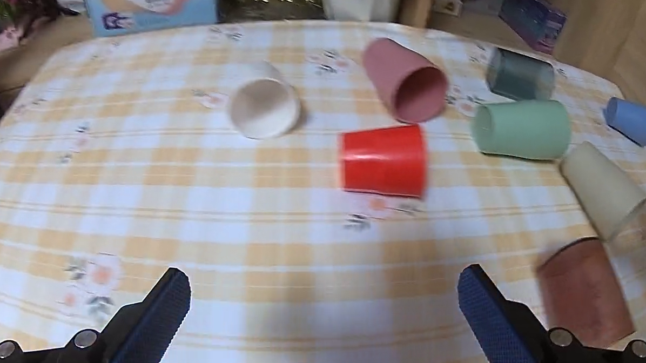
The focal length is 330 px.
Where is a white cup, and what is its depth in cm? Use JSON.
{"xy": [262, 102], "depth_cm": 31.3}
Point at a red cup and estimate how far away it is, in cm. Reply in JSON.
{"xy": [382, 161], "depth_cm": 25.5}
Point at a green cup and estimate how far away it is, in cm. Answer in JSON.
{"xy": [532, 129], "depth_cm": 30.2}
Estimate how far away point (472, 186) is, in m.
0.31
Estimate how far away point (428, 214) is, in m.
0.28
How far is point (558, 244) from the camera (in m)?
0.27
